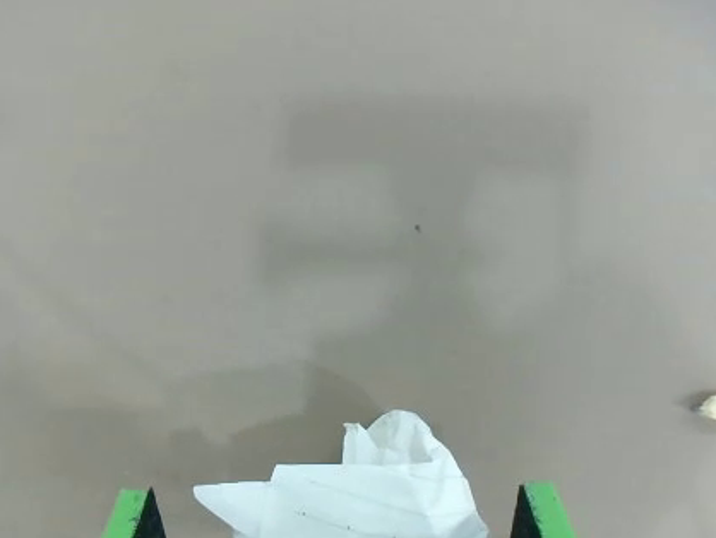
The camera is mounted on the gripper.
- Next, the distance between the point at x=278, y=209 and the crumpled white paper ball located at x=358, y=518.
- 3.2 inches
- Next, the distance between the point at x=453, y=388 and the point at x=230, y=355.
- 2.4 inches
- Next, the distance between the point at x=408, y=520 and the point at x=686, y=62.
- 5.7 inches
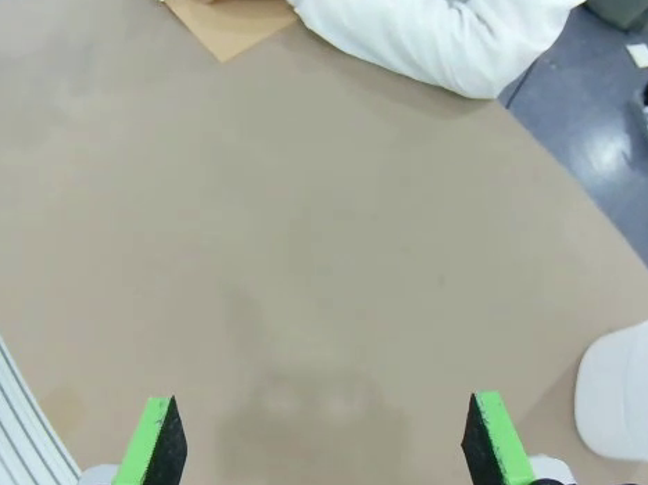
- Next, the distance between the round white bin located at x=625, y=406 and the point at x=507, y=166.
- 11.2 inches
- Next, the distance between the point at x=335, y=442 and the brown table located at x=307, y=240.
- 7.6 inches
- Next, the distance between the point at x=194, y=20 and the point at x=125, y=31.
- 3.6 inches
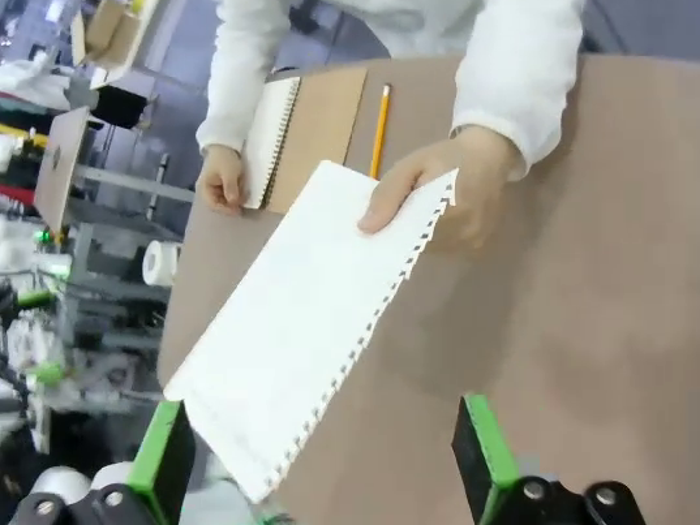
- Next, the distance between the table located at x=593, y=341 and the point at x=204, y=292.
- 24.0 inches
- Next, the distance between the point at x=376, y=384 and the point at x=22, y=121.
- 136.4 inches
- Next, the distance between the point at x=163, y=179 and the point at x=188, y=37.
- 48.8 inches
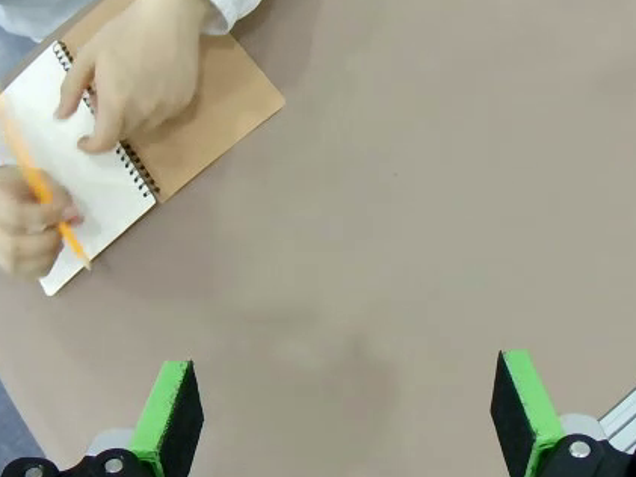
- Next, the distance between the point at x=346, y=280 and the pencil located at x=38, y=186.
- 10.6 inches
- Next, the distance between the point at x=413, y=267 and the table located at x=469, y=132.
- 4.8 inches
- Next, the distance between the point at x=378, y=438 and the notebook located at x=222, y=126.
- 11.6 inches
